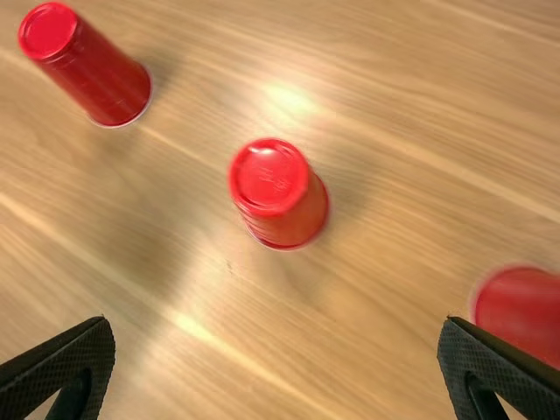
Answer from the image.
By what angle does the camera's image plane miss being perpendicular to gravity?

13 deg

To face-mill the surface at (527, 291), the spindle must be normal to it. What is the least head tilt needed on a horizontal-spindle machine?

7 deg

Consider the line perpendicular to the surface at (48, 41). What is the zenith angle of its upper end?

1 deg

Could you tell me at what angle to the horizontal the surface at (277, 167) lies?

8 deg

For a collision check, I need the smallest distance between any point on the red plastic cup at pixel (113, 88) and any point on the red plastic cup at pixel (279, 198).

191 millimetres

